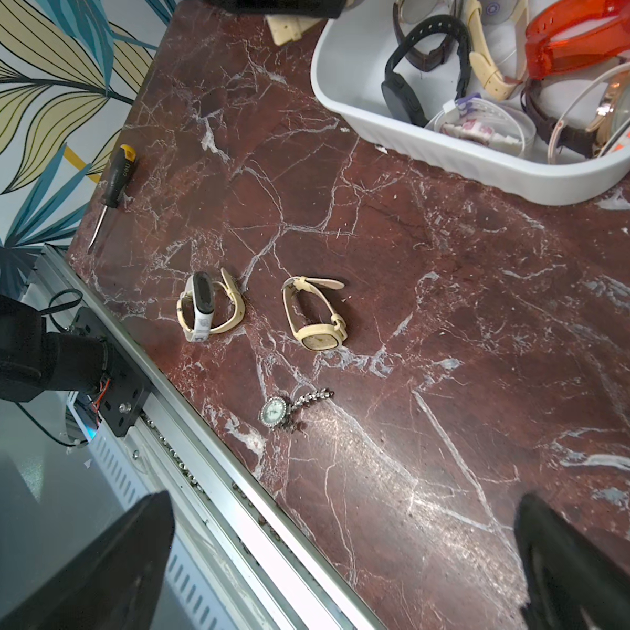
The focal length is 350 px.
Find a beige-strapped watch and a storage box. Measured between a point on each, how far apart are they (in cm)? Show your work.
Beige-strapped watch: pixel (319, 337), depth ≈ 28.6 cm
Storage box: pixel (357, 44), depth ≈ 30.8 cm
Gap across the image ≈ 23.8 cm
Depth gap = 30.8 - 28.6 = 2.2 cm
Distance = √(gap across the image² + depth gap²) = √(23.8² + 2.2²) = 23.9 cm
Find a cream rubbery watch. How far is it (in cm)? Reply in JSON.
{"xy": [497, 84], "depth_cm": 25.4}
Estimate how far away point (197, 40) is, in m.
0.505
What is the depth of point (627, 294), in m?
0.214
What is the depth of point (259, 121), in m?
0.406
